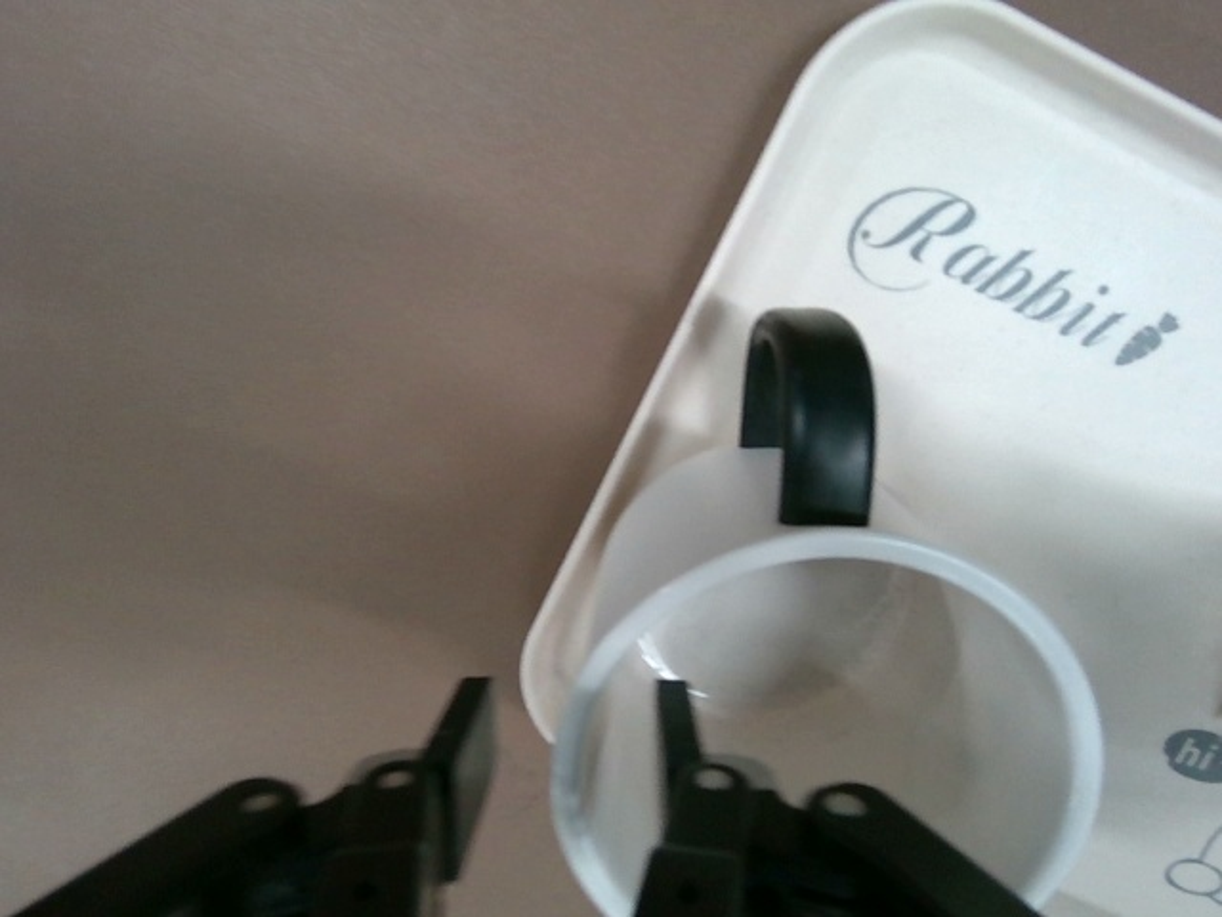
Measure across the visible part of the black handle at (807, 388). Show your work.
Real size ≈ 4.0 cm
Endpoints: (807, 310), (807, 526)
Size in pixels = 526 - 310 = 216 px
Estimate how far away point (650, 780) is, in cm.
16.5
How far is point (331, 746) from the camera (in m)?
0.23
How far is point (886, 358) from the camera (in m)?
0.19
